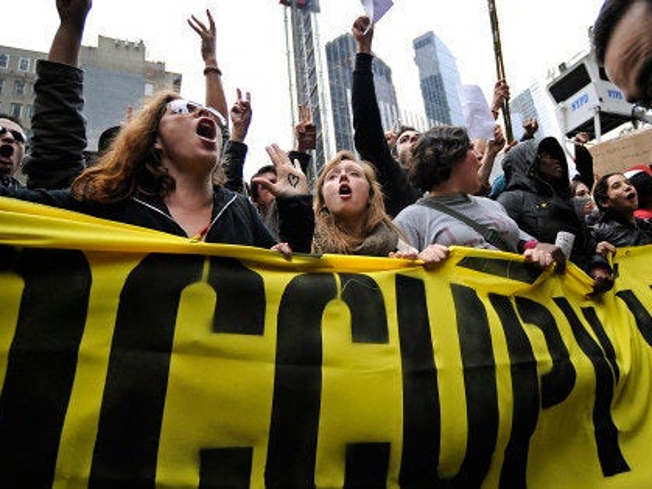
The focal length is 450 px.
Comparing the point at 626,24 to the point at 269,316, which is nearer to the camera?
the point at 626,24

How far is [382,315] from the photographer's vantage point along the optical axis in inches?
76.0

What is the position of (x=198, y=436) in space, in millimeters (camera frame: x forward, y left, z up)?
(1459, 411, -621)

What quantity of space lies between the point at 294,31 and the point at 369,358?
8110cm

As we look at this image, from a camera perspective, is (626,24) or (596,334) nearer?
(626,24)

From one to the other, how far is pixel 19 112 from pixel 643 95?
66659 mm

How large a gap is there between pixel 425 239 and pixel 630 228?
239 centimetres

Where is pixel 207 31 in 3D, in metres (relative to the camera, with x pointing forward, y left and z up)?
(3.46, 0.90, 1.62)

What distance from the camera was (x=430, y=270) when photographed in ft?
7.16

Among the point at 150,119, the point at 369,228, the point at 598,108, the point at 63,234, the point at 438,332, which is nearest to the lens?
the point at 63,234

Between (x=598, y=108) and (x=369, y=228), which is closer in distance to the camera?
(x=369, y=228)

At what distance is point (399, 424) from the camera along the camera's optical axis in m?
1.68

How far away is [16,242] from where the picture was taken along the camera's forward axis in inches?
58.5

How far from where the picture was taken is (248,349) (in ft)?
5.31

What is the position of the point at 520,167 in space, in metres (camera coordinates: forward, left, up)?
(3.64, -1.59, 0.63)

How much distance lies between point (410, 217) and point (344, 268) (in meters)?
1.03

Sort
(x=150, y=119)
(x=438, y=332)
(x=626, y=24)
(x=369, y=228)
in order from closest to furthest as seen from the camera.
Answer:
(x=626, y=24) → (x=438, y=332) → (x=150, y=119) → (x=369, y=228)

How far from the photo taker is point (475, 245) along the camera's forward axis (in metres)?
2.62

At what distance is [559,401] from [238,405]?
148 centimetres

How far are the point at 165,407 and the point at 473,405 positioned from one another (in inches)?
46.6

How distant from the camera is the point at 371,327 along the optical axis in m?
1.88

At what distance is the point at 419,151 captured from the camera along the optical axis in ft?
10.1

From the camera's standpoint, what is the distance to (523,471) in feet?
6.13
